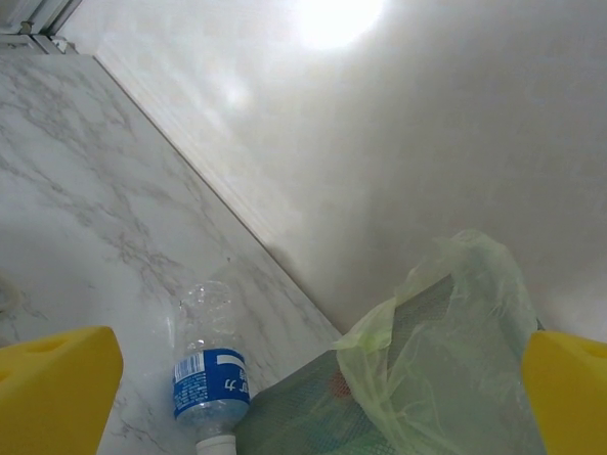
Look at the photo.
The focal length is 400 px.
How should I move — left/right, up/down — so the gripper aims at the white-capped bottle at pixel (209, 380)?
Left by 9.2 centimeters; down by 20.0 centimeters.
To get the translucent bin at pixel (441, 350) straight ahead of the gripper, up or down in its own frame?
Down.
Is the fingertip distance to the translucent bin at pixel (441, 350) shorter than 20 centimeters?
Yes.
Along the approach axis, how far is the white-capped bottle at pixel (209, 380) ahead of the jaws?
~15.3 centimeters.
